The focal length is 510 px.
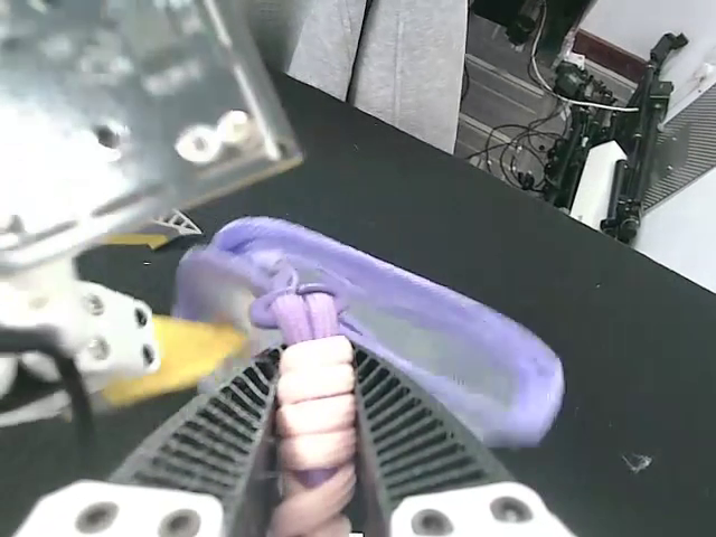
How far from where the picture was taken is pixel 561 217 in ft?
1.48

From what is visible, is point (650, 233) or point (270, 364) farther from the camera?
point (650, 233)

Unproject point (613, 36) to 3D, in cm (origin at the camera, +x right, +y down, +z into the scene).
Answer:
(66.1, -57.1, 128.6)

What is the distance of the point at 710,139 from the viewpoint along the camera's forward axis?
880mm

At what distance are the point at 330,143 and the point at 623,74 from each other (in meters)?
1.12

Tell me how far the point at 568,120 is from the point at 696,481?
0.94m

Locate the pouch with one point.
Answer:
(436,337)

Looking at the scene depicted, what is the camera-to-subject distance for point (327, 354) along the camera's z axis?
117mm

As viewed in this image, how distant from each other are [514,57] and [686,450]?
3.583ft

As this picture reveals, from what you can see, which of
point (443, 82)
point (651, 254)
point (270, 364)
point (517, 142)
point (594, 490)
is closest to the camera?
point (270, 364)

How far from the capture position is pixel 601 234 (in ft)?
1.48

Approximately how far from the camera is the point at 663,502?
1.181ft

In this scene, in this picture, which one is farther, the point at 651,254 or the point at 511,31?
the point at 511,31

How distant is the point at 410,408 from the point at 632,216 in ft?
3.13

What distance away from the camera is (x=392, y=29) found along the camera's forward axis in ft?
1.48

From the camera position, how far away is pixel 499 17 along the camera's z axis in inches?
46.31

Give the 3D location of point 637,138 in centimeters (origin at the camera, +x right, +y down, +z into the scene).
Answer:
(57.4, -25.1, 102.7)

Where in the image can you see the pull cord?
(314, 408)

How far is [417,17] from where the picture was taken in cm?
44.8
